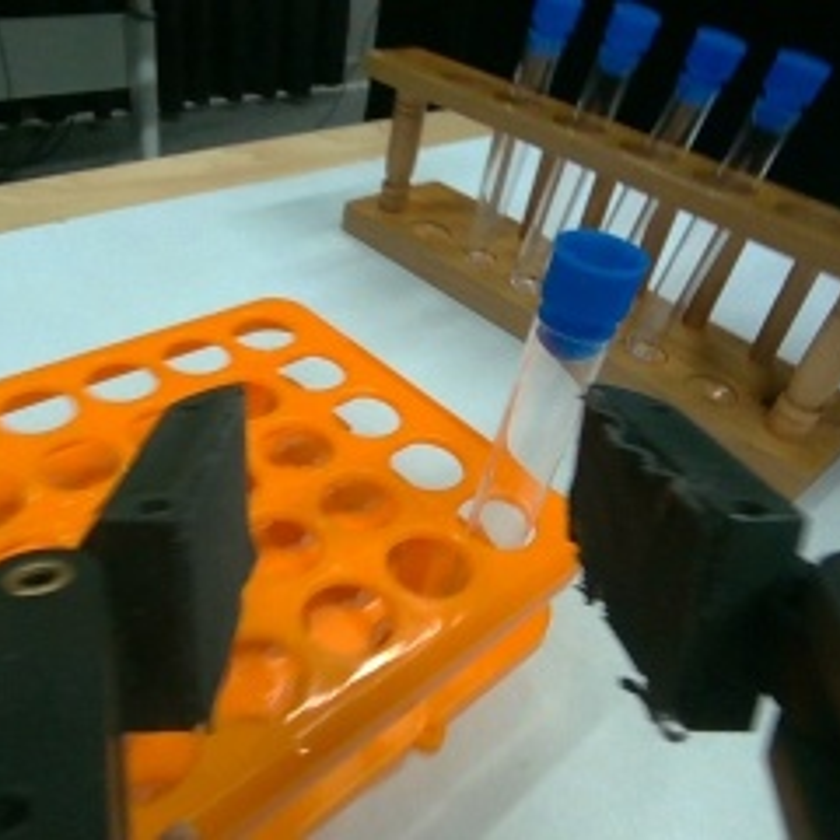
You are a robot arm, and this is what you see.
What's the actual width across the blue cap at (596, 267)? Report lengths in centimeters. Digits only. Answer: 1.5
